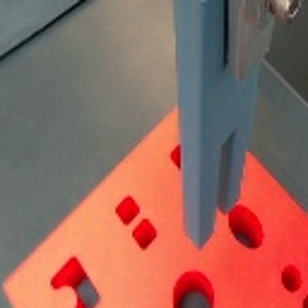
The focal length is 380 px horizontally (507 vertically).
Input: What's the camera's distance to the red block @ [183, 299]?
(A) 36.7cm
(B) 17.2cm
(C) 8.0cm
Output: A
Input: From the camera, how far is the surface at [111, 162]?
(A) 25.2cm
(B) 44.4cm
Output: B
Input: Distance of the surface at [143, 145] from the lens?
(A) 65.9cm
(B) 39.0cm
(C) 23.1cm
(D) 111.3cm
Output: B
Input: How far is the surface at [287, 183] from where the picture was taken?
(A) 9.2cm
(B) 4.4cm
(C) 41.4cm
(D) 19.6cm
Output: C
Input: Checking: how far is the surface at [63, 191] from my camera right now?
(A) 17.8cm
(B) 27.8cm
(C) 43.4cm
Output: C
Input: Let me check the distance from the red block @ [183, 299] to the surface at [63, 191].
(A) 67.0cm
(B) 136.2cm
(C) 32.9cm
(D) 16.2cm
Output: D
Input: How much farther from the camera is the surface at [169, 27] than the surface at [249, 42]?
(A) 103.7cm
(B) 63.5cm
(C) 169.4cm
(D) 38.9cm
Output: D
